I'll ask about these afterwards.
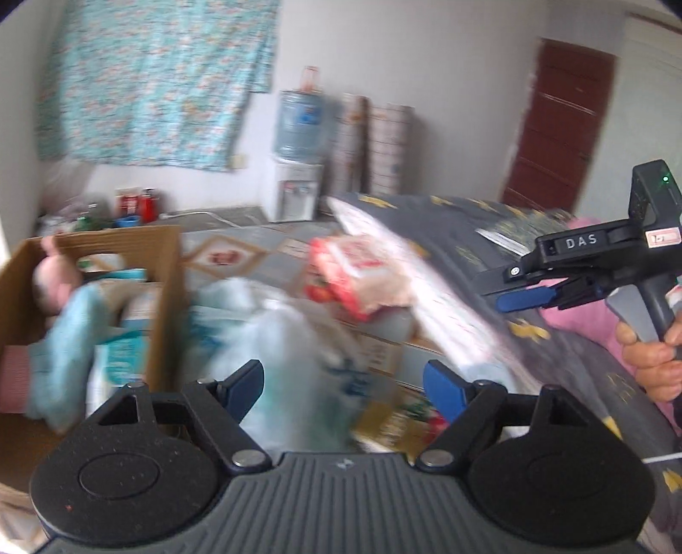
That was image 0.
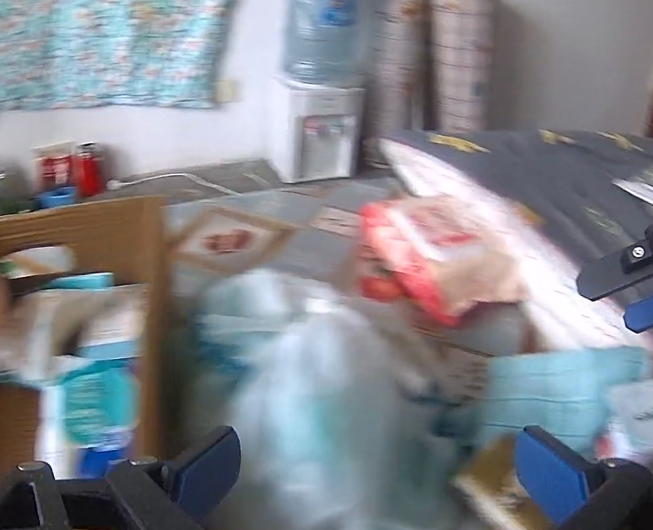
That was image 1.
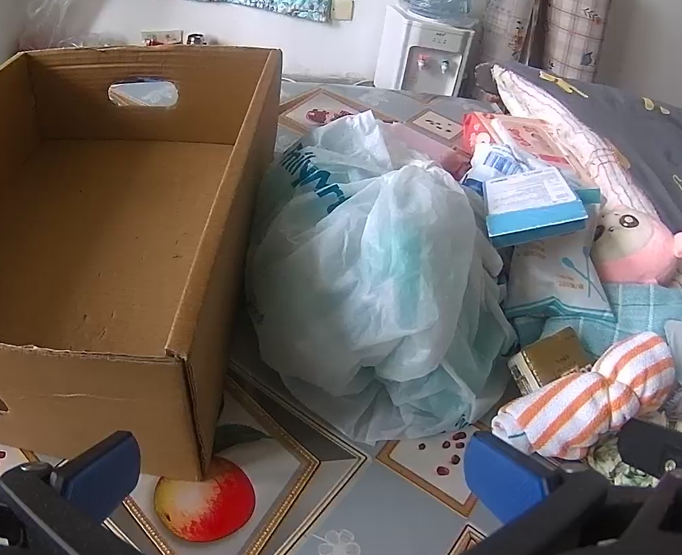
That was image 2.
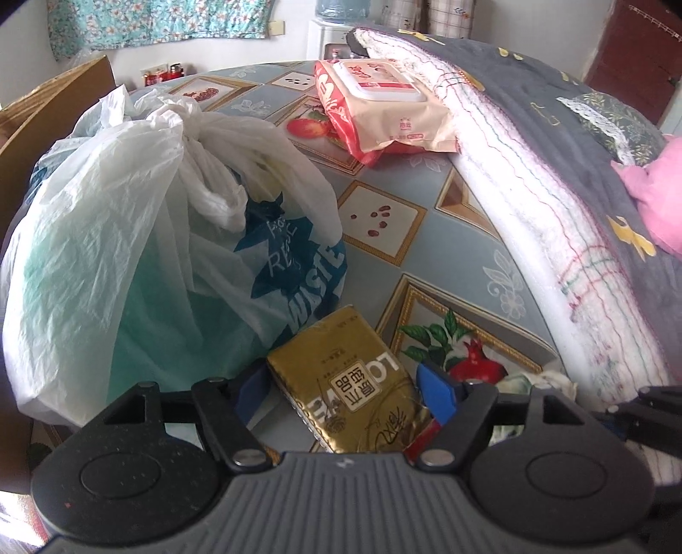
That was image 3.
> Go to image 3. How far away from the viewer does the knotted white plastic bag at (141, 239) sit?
roughly 0.104 metres
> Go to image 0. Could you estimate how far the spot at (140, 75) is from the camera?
roughly 1.256 metres
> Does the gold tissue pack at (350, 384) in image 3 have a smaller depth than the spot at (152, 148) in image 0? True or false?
true
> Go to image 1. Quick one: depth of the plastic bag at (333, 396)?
roughly 0.289 metres
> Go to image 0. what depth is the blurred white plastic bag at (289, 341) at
roughly 0.288 metres
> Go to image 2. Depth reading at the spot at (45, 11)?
roughly 1.537 metres
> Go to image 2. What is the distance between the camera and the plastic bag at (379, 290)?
roughly 0.278 metres
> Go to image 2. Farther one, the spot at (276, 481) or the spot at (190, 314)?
the spot at (276, 481)
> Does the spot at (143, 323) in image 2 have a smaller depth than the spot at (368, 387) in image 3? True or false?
false
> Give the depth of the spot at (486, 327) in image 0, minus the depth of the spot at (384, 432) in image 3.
0.293 metres
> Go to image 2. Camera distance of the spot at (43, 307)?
roughly 0.343 metres
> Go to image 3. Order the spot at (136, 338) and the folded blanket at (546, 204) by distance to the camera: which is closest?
the spot at (136, 338)
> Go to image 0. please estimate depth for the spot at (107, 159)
roughly 1.414 metres
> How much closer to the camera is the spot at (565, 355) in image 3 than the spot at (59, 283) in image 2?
0.178 metres
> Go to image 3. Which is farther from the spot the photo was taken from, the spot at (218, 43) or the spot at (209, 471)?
the spot at (218, 43)
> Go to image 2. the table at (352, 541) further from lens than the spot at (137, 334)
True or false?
false
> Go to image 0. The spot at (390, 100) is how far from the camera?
roughly 1.881 metres
